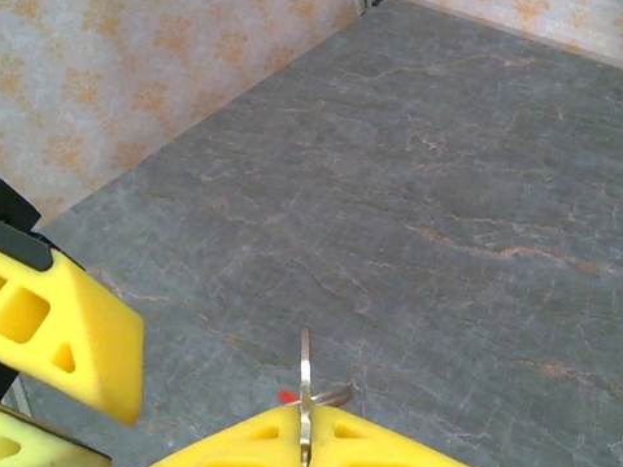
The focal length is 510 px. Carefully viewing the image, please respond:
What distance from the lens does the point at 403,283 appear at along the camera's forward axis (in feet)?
1.503

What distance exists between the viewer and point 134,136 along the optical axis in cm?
74.3

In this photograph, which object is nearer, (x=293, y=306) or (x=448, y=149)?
(x=293, y=306)

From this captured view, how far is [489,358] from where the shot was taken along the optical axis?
1.291ft

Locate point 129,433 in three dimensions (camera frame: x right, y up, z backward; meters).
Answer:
(-0.157, -0.172, -0.431)

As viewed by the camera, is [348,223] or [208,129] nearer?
[348,223]

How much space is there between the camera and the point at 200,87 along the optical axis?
0.766 metres

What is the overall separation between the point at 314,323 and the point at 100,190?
37.9 cm

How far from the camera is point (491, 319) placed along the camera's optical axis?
0.414 metres

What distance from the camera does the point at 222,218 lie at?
0.574 m

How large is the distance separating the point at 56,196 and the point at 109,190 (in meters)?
0.111

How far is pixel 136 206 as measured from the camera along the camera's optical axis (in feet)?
2.058

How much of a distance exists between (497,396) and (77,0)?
0.628 m

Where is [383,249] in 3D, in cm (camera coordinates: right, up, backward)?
(6.9, -1.6, -48.9)

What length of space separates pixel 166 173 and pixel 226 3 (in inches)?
10.54

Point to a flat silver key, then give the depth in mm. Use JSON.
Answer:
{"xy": [305, 370], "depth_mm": 88}

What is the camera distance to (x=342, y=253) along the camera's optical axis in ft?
1.635

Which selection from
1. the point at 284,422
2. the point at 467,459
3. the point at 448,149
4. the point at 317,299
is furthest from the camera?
the point at 448,149
